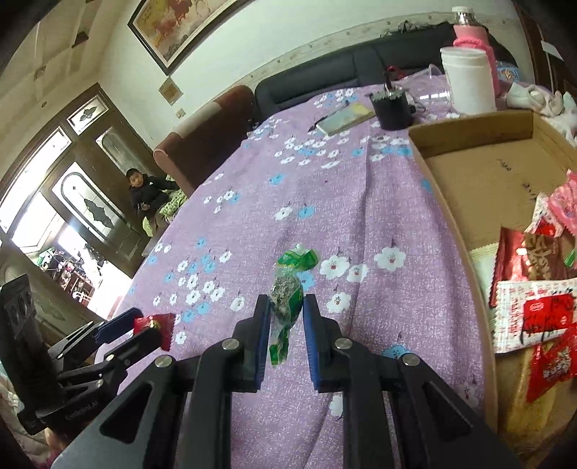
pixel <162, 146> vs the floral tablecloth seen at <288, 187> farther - Pixel <162, 146>
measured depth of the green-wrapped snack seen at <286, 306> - 0.11 meters
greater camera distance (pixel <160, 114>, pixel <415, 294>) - Pixel <160, 114>
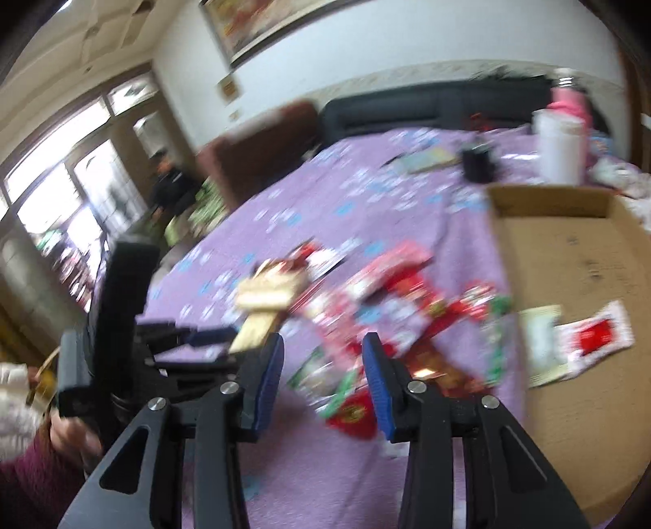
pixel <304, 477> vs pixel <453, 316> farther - Pixel <453, 316>
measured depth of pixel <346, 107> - 1.37 meters
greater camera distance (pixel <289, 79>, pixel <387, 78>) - Pixel <289, 79>
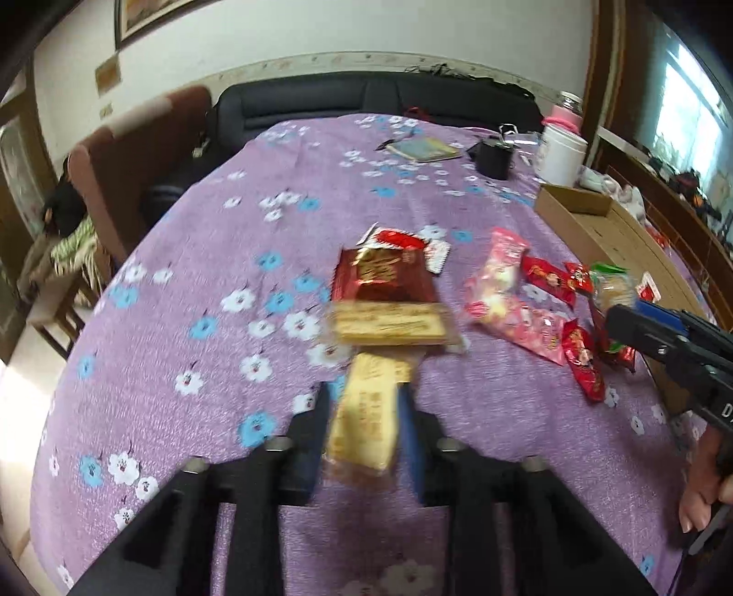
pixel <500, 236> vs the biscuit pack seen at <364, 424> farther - Pixel <500, 236>
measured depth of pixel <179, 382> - 0.16 meters
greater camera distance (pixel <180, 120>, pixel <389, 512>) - Pixel <180, 120>
